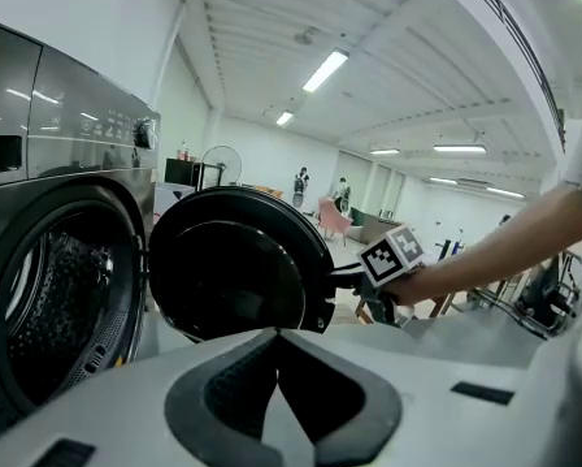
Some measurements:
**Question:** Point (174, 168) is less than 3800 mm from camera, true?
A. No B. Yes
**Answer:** B.

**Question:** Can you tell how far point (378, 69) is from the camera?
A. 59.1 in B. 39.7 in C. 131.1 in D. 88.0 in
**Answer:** D.

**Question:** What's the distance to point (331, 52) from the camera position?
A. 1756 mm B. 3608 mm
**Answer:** A.

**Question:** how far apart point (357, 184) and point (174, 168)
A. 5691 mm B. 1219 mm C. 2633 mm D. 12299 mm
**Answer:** A.

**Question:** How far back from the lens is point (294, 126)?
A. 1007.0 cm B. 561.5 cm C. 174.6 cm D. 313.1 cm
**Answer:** B.

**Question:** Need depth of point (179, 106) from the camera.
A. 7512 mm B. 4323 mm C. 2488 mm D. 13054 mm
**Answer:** C.

